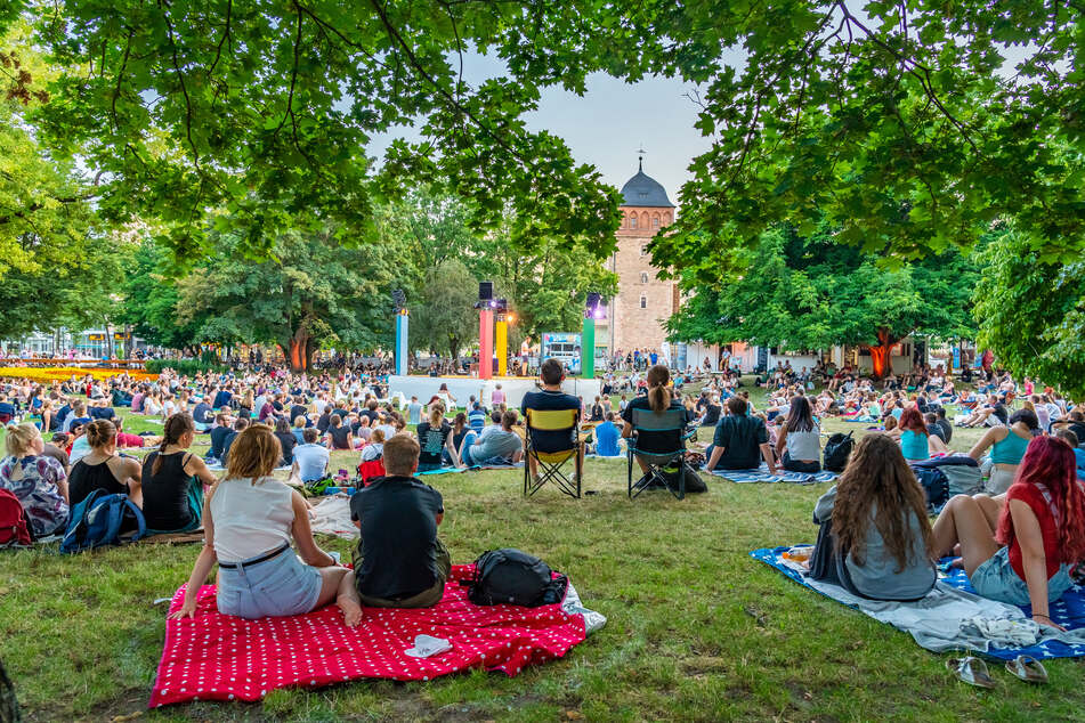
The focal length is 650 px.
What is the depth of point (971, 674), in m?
3.04
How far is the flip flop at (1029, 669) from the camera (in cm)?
302.1
